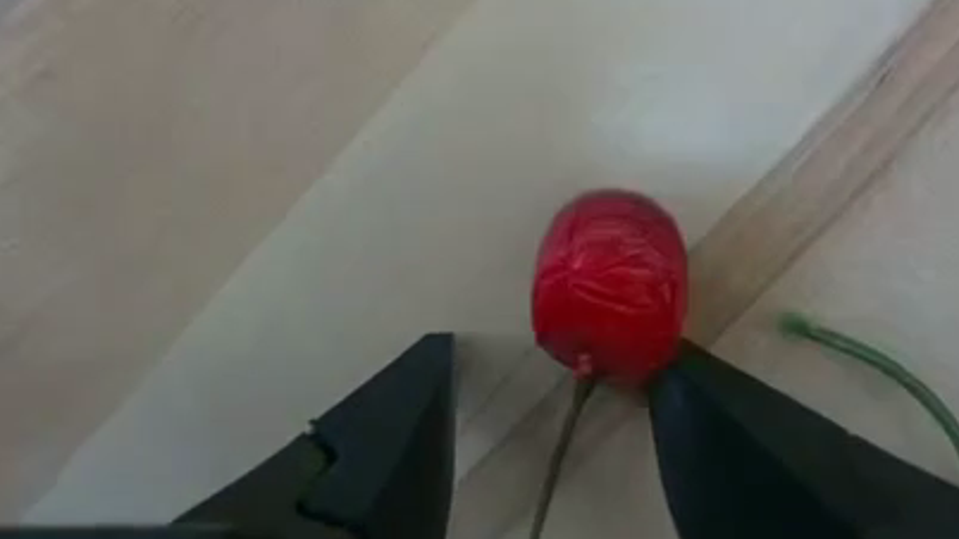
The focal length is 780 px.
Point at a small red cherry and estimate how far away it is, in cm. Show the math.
Location: (614, 282)
Opposite edges: (609, 191), (609, 378)
Apparent size = 378 - 191 = 187 px
Real size ≈ 2.4 cm
Distance from the camera = focal length × real size / apparent size = 780 × 2.4 / 187 = 10.0 cm
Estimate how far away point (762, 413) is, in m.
0.08
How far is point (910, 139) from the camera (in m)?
0.10
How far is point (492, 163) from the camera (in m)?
0.10
